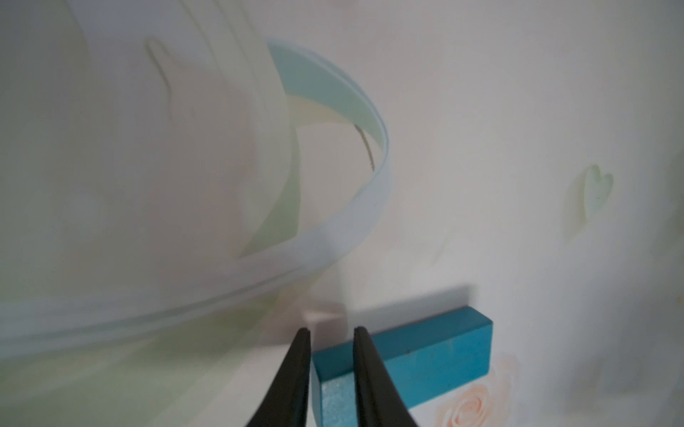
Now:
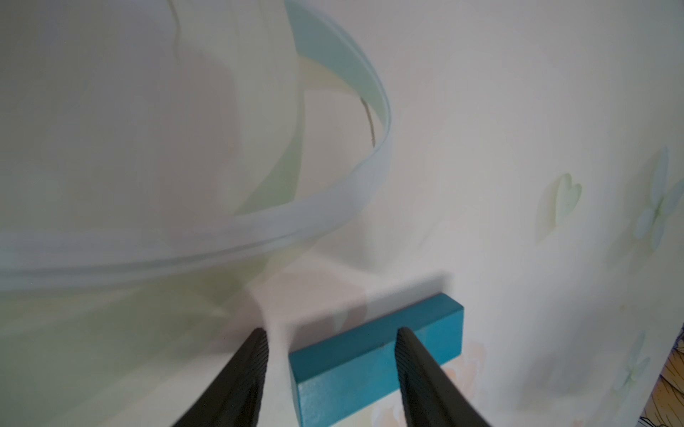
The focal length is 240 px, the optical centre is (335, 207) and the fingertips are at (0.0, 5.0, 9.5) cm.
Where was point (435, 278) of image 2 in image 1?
[459, 288]
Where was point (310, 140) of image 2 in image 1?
[308, 173]
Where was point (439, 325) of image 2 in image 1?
[465, 339]
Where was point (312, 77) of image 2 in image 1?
[302, 114]
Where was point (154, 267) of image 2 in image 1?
[171, 315]
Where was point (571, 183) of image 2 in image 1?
[600, 174]
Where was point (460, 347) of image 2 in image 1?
[491, 360]
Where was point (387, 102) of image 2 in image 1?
[382, 124]
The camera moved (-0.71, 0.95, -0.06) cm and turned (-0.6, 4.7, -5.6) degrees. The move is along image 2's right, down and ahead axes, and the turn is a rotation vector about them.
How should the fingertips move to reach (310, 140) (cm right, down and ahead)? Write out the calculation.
In image 1: (308, 173)
Lens distortion: small, but non-square pixels can throw off triangulation
Depth ≈ 8.9 cm
Right of the camera ≈ -0.9 cm
Down from the camera ≈ -2.3 cm
Offset = (right, down, depth) - fingertips = (-0.9, -2.3, 8.9) - (0.0, 5.0, 9.5) = (-0.9, -7.3, -0.6) cm
Would the fingertips close on that exact spot? no
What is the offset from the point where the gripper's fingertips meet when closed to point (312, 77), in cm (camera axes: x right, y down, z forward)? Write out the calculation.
In image 1: (302, 114)
Lens distortion: small
With the camera's turn undone = (302, 114) rotated by (0.6, -4.7, 5.6) degrees = (291, 106)
Shift in y = 106 - 77 = 29 px
Pixels from centre = 106 - 207 = -101 px
Depth = (focal length * move down - pixels from centre * move ahead) / shift = (240 * 0.95 - (-101) * (-0.06)) / 29 = (228 - 6.06) / 29 = 221.94 / 29 = 7.7 cm
Right of the camera ≈ -0.7 cm
Down from the camera ≈ -3.9 cm
Offset = (right, down, depth) - fingertips = (-0.7, -3.9, 7.7) - (0.0, 5.0, 9.5) = (-0.7, -8.9, -1.8) cm
Would the fingertips close on that exact spot? no
